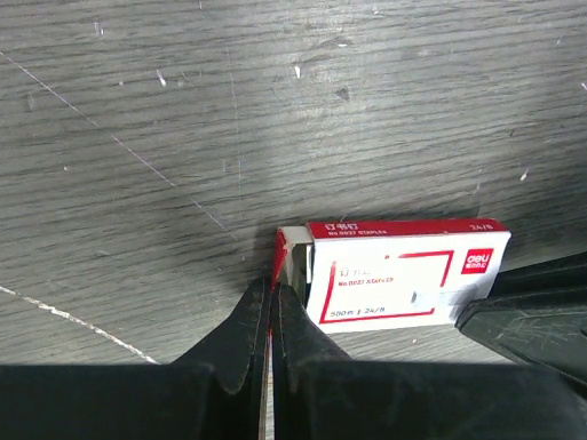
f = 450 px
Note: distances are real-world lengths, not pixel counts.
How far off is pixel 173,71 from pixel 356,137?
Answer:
Somewhere around 55 mm.
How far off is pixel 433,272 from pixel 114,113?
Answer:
Somewhere around 107 mm.
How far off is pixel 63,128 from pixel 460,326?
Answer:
Somewhere around 141 mm.
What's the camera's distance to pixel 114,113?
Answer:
That's 109 mm.
